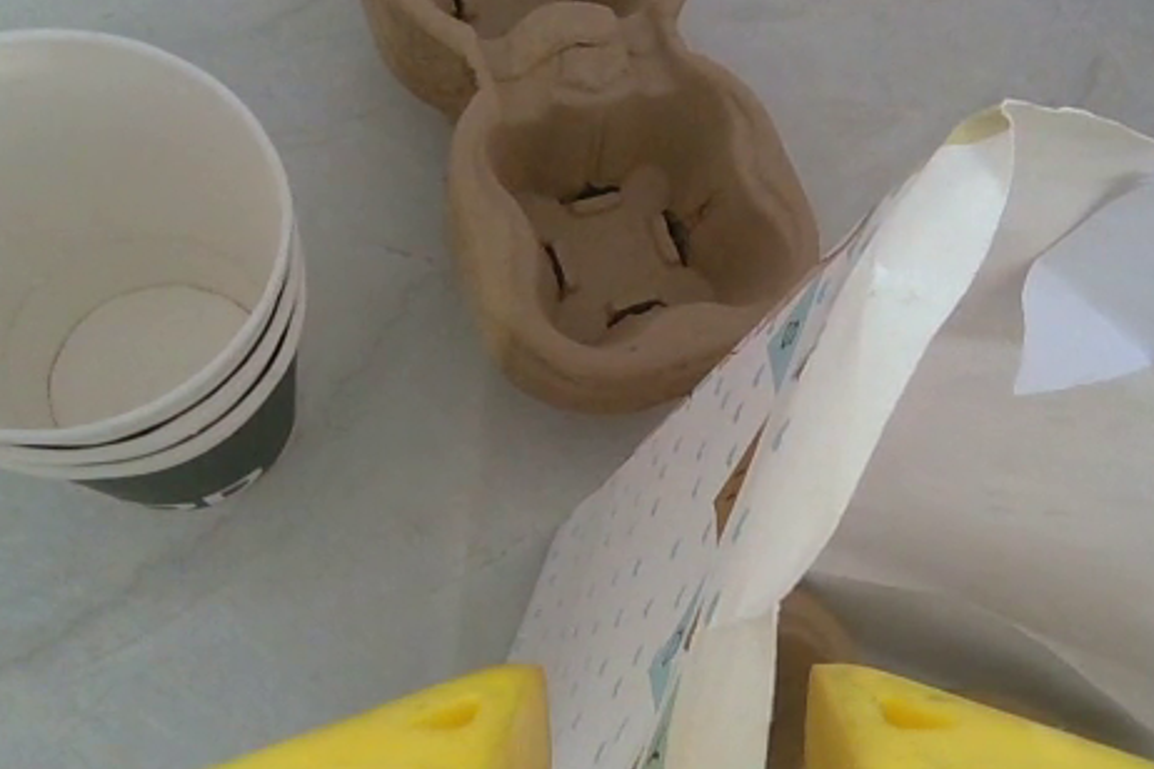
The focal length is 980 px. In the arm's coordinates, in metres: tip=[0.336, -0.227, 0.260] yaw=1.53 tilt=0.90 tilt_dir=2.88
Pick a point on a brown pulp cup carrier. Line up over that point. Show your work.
Brown pulp cup carrier: at (633, 220)
Spot straight below the gripper: (474, 757)
Error right in the image ≈ 0.038 m
Error up in the image ≈ 0.171 m
Image right, in the arm's axes = (cos(yaw), sin(yaw)) = (cos(1.53), sin(1.53)) = (0.041, 0.999)
Image up, in the arm's axes = (-sin(yaw), cos(yaw)) = (-0.999, 0.041)
Move = error right × image right + error up × image up = 0.038 × (0.041, 0.999) + 0.171 × (-0.999, 0.041) = (-0.169, 0.045) m
New position = tip + move = (0.336, -0.227) + (-0.169, 0.045) = (0.167, -0.182) m
Length of the move = √((-0.169)² + 0.045²) = 0.175 m
Already lined up (within 0.02 m)? 0.175 ≥ 0.02, so no
